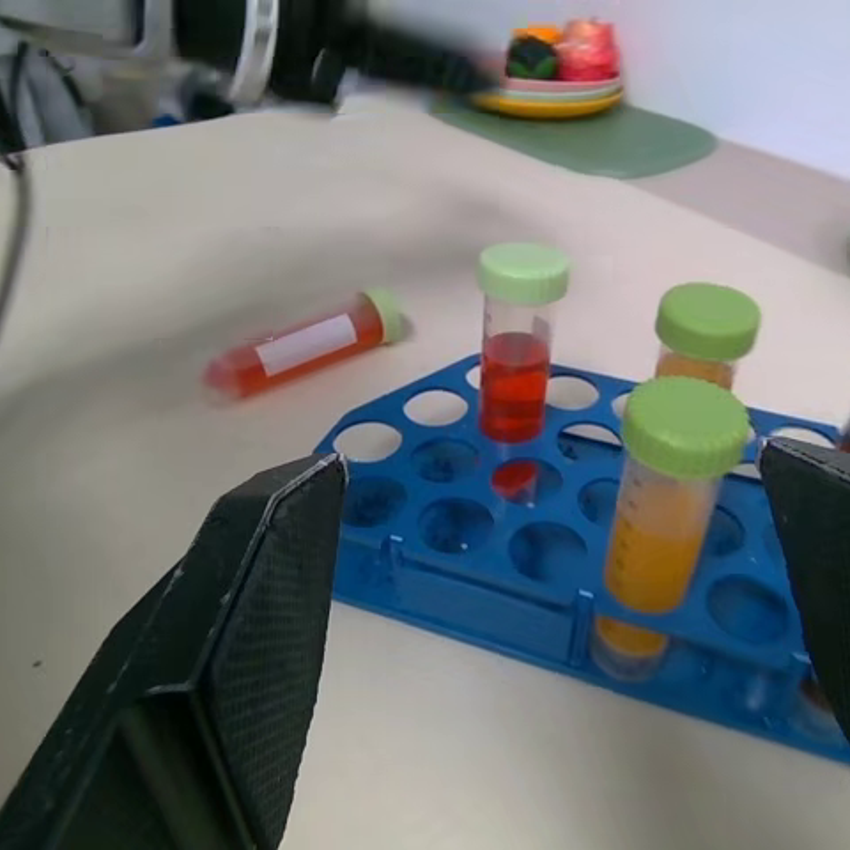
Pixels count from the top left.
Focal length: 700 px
The blue rack at (482, 565) is fixed in place; which horizontal direction should the pale green cap at (686, 425) be shifted to reach it? left
Does the pale green cap at (686, 425) come in narrower than 6.8cm? Yep.
On screen, is the blue rack at (482, 565) positioned down or up compared with the pale green cap at (686, 425)? down
